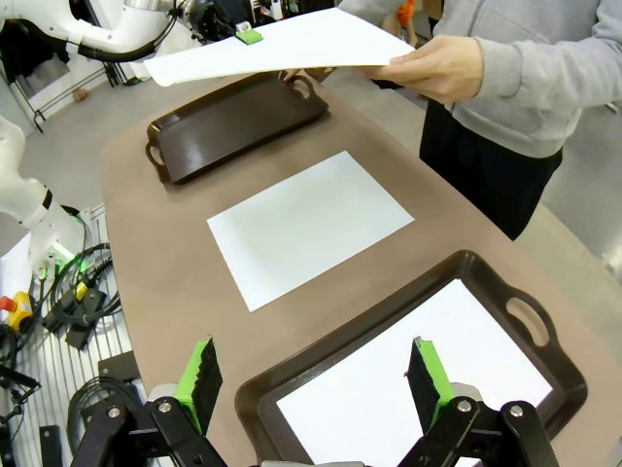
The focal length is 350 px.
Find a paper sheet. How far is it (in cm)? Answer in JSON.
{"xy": [318, 218], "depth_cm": 57.9}
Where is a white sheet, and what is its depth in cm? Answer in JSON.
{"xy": [353, 413], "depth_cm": 39.3}
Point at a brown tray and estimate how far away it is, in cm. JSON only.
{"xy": [273, 438], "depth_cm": 38.7}
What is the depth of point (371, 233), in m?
0.55
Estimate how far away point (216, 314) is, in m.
0.50
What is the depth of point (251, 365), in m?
0.45
